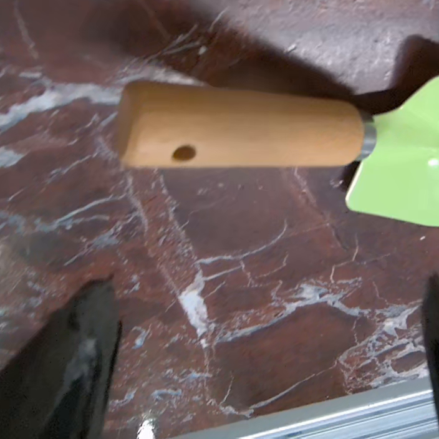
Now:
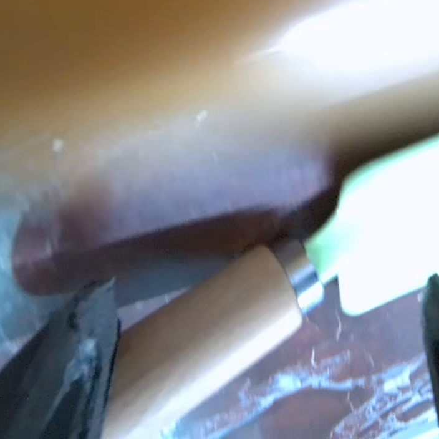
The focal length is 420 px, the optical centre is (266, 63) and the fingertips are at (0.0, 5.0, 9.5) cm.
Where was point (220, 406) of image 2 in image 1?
[255, 301]
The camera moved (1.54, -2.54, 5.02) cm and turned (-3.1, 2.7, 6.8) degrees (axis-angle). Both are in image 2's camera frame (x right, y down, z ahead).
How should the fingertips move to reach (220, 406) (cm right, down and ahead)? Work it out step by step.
Match in image 1: (255, 301)
Lens distortion: small
Without the rotation = (255, 301) rotated by (3.1, -2.7, -6.8) degrees = (262, 273)
Shift in y = 273 − 406 = -133 px
Pixels from centre = 273 − 63 = 210 px
Depth = (focal length × move down − pixels from centre × move ahead) / shift = (420 × (-2.54) − 210 × 5.02) / (-133) = (-1066.8 − 1054.2) / (-133) = -2121 / (-133) = 15.9 cm
Right of the camera ≈ -1.8 cm
Down from the camera ≈ 12.2 cm
Offset = (right, down, depth) − fingertips = (-1.8, 12.2, 15.9) − (0.0, 5.0, 9.5) = (-1.8, 7.2, 6.4) cm
Would closing now pinch that exact spot? no
